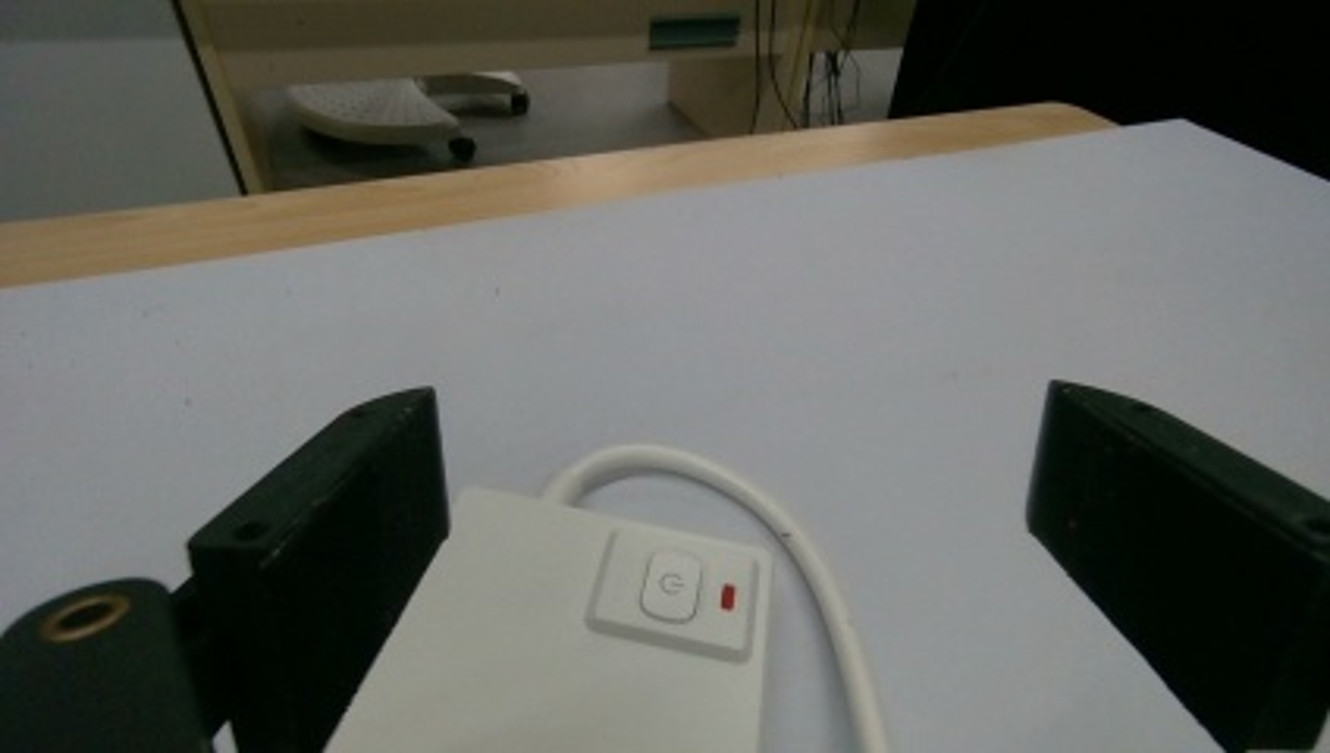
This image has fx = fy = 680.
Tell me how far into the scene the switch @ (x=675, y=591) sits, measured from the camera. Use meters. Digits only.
0.163
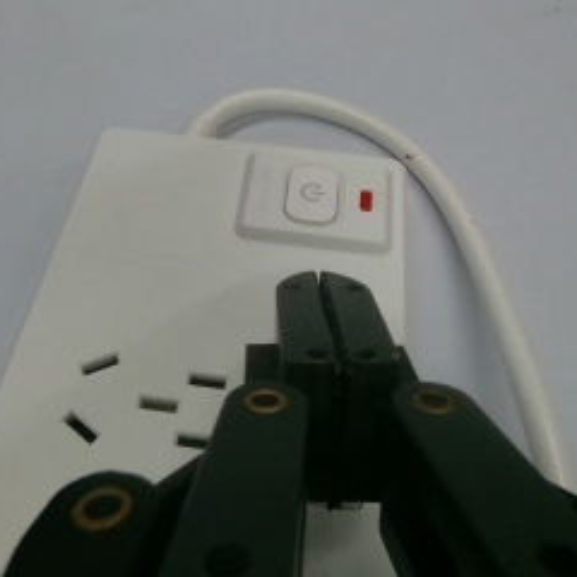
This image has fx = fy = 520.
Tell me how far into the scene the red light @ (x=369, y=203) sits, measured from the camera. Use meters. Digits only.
0.133
